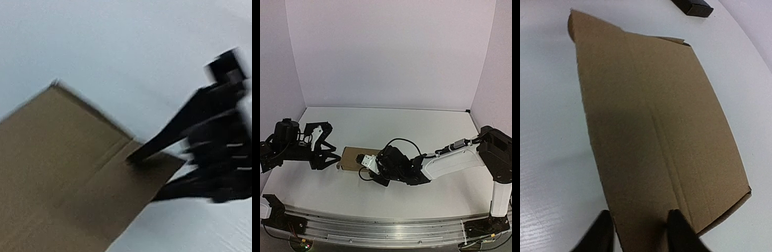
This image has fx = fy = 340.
Which one's further back, the spot at pixel (145, 18) or the box at (36, 200)? Answer: spot at pixel (145, 18)
Quick one: the spot at pixel (192, 89) or the spot at pixel (126, 243), which is farther out from the camera? Answer: spot at pixel (192, 89)
Can you estimate how far the box at (36, 200) is from the spot at pixel (192, 89) in cm? No need to be exact. Answer: 25
farther from camera: the spot at pixel (153, 92) than the spot at pixel (68, 122)? Answer yes or no. Answer: yes
the spot at pixel (182, 47) further than 30 cm from cam
Answer yes or no. Answer: yes
